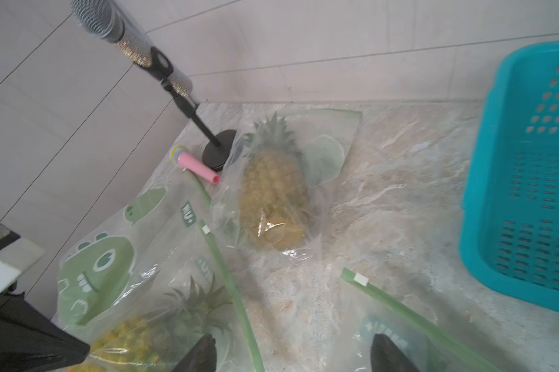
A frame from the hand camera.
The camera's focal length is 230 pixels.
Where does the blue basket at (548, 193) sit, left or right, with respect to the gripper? Right
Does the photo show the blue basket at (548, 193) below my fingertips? No
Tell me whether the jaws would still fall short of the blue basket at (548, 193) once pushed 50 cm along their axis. No
